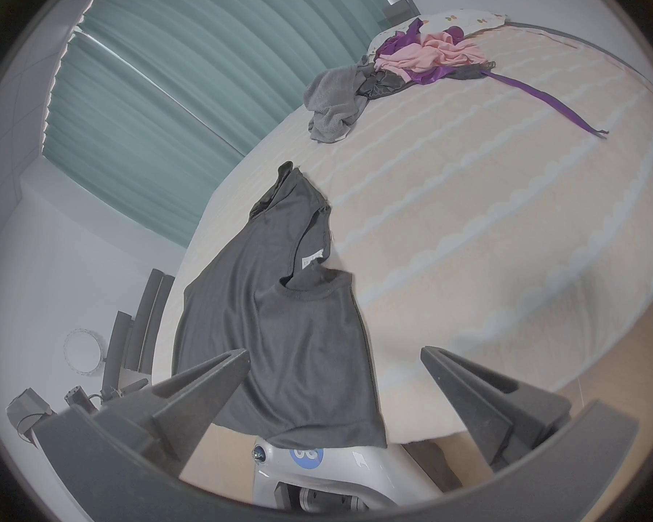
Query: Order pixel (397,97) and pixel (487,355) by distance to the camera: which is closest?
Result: pixel (487,355)
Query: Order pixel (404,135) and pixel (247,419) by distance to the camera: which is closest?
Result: pixel (247,419)
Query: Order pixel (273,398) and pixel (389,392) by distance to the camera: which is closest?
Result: pixel (389,392)
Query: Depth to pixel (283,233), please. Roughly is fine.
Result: 32cm
